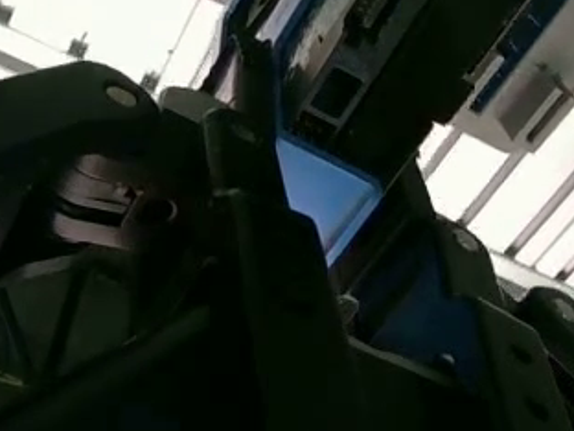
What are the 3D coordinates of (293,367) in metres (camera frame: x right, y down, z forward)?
(0.001, 0.015, 0.073)

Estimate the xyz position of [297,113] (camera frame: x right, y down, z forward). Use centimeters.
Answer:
(0.2, -1.7, 11.8)

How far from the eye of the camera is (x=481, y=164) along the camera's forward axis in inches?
16.36

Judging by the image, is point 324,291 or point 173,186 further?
point 173,186

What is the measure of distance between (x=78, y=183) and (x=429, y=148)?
1.066 ft

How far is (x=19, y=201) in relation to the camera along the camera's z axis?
9.8 cm

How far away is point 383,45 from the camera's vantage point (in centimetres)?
11.2

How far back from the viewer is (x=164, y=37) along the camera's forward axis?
0.365m

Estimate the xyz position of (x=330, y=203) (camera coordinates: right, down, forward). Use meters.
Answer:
(0.007, -0.002, 0.123)

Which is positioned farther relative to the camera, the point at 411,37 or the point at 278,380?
the point at 411,37

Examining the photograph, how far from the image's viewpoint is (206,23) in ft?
1.188

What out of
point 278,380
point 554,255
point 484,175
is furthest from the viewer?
point 554,255

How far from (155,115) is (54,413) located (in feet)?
0.174

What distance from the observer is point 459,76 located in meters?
0.113

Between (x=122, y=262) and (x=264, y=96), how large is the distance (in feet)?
0.127

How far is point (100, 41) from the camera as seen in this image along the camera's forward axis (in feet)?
1.195

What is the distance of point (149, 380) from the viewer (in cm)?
7.4

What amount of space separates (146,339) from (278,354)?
0.63 inches

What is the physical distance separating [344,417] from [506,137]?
349mm

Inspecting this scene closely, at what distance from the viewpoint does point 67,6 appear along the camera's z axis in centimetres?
35.3

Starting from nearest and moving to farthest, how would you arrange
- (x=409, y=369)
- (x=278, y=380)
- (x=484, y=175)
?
1. (x=278, y=380)
2. (x=409, y=369)
3. (x=484, y=175)

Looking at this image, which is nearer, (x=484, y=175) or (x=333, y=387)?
(x=333, y=387)
